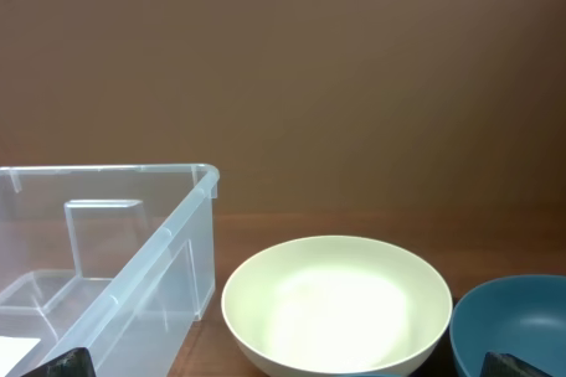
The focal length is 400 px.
How far should I advance the hand so its fingertips are level with the cream bowl near <339, 303>? Answer: About 277mm.
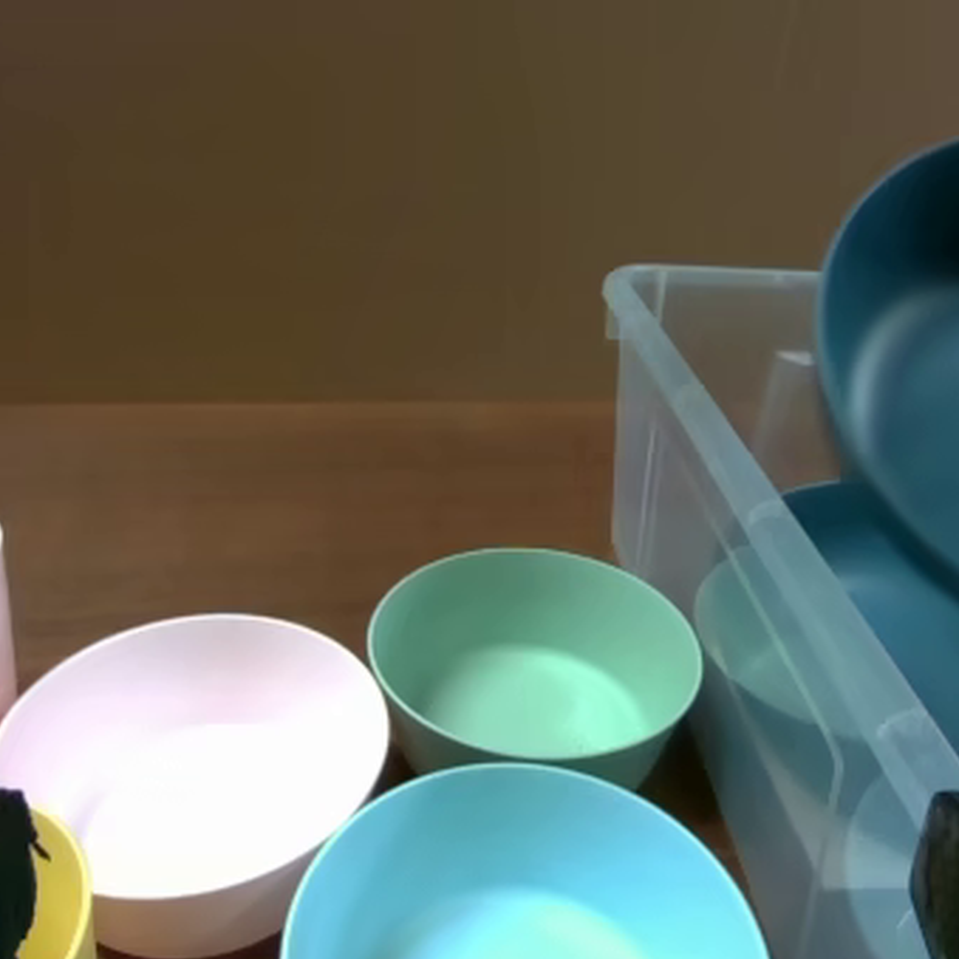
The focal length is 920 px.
How far should I advance the hand so its fingertips are level with the blue bowl near <513, 895>? Answer: About 128mm.
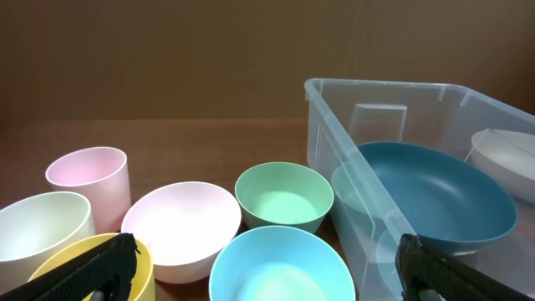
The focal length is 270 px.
How far should I advance the hand so its fingertips are level with the green bowl near <285, 196>? Answer: About 246mm.
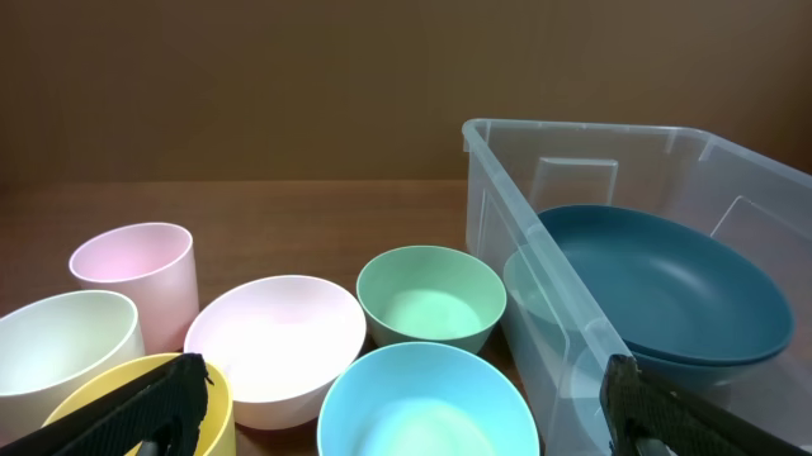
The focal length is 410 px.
How far should I advance the hand so its fingertips are level with the blue bowl near <421, 400>? Answer: About 128mm.
